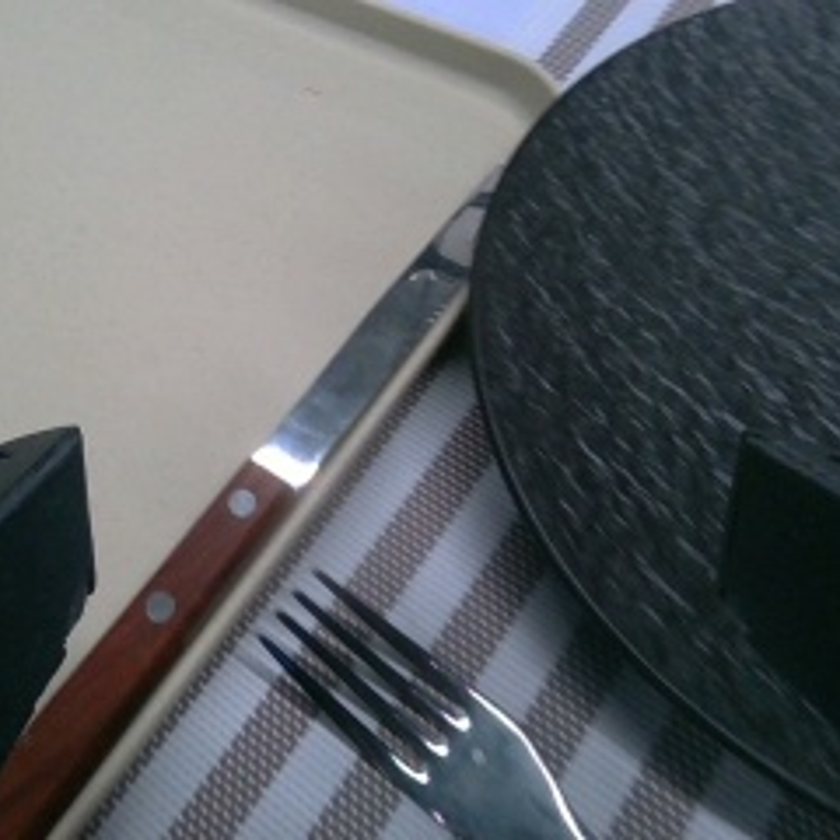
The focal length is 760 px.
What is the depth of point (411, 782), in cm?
14.9
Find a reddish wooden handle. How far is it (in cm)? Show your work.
Pixel: (82, 726)
Edge pixels: (103, 639), (159, 681)
Size in pixels = sqrt((159 - 103)^2 + (681 - 639)^2) = 70 px
Physical size ≈ 1.4 cm
Distance from the camera = focal length * physical size / size in pixels = 760 * 1.4 / 70 = 15.2 cm
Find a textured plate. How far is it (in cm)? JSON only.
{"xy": [775, 260], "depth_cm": 17.8}
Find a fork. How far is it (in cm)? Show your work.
Pixel: (456, 757)
Edge pixels: (386, 778), (465, 685)
Size in pixels = sqrt((465 - 386)^2 + (778 - 685)^2) = 122 px
Physical size ≈ 2.4 cm
Distance from the camera = focal length * physical size / size in pixels = 760 * 2.4 / 122 = 15.0 cm
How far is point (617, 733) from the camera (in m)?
0.150
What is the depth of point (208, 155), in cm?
22.5
